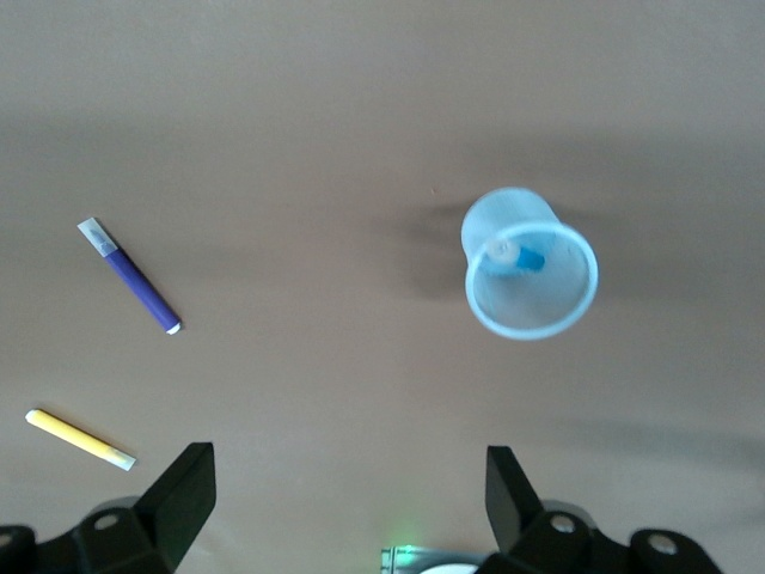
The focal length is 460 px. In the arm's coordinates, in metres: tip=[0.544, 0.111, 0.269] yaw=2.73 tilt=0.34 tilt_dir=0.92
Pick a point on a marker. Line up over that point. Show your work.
Marker: at (91, 230)
Where the gripper would land: (394, 223)
Gap right in the picture ≈ -0.281 m
Gap up in the picture ≈ -0.008 m
Picture right, in the arm's axes = (cos(yaw), sin(yaw)) = (cos(2.73), sin(2.73)) = (-0.916, 0.400)
Picture up, in the arm's axes = (-sin(yaw), cos(yaw)) = (-0.400, -0.916)
Move = gap right * picture right + gap up * picture up = -0.281 * (-0.916, 0.400) + (-0.008) * (-0.400, -0.916) = (0.261, -0.105) m
Target = tip + move = (0.544, 0.111) + (0.261, -0.105) = (0.805, 0.006) m
Length of the move = sqrt(0.261^2 + (-0.105)^2) = 0.281 m
Lined up already (within 0.02 m)? 0.281 >= 0.02, so no
